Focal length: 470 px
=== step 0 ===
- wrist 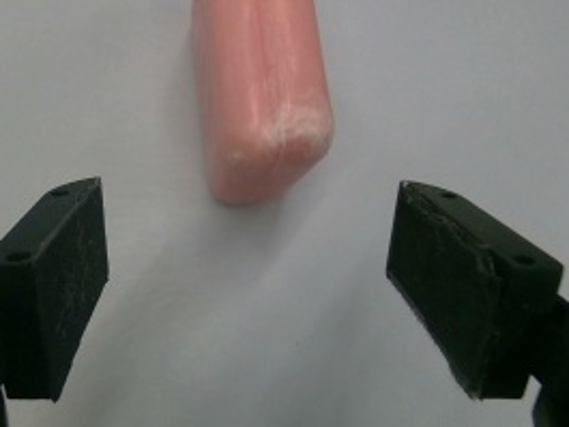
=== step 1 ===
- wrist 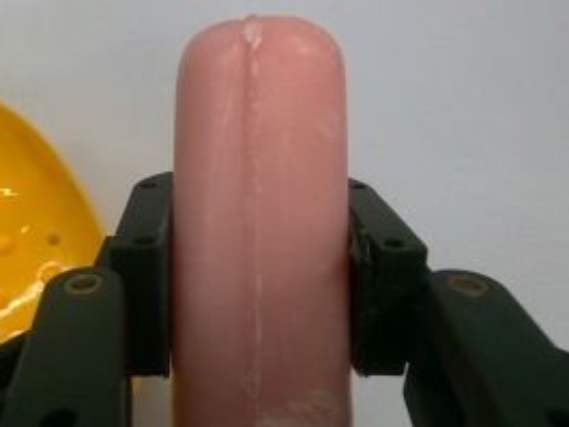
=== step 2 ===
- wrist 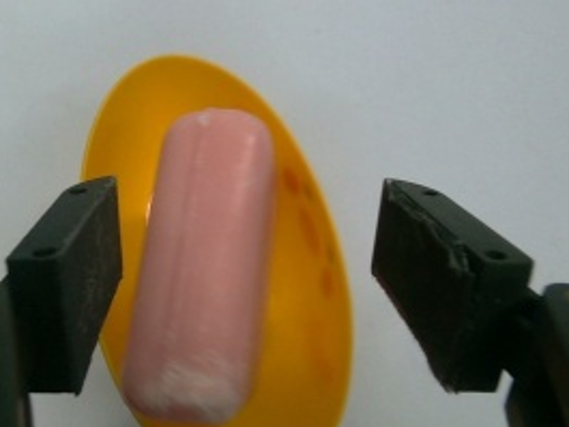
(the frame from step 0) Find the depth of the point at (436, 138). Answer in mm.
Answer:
190
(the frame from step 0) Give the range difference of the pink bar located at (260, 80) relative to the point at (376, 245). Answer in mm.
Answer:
-55
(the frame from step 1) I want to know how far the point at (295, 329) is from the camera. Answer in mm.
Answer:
80
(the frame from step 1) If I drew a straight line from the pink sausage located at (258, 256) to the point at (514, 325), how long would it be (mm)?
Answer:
39
